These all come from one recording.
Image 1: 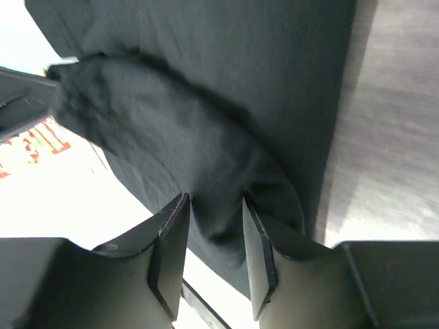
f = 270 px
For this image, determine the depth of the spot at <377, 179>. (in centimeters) 10.3 cm.
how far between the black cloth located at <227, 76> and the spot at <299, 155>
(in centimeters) 5.0 cm.
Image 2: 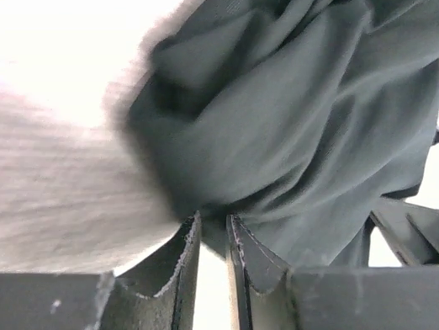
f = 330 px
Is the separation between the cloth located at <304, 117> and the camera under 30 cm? Yes.
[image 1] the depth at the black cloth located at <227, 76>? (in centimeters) 12.5 cm.
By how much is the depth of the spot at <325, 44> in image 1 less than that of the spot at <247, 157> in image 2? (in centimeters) 4.3 cm.
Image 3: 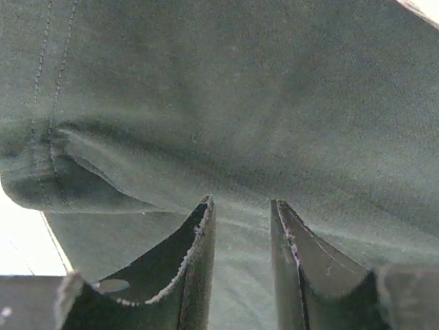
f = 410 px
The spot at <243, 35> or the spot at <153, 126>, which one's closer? The spot at <243, 35>.
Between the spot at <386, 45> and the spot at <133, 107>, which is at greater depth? The spot at <133, 107>.
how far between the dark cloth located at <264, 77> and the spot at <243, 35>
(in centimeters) 1.7 cm.
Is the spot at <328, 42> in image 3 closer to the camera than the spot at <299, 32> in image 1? No.
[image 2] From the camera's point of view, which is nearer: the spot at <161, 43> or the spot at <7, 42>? The spot at <7, 42>.
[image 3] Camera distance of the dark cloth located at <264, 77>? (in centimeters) 14.8 cm.
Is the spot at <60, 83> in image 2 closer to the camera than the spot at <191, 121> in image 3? Yes.
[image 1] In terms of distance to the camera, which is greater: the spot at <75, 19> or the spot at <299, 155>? The spot at <75, 19>.
